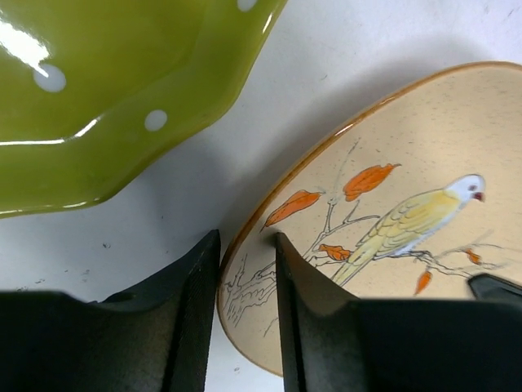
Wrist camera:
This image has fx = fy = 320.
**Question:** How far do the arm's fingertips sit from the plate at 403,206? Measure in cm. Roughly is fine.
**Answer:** 8 centimeters

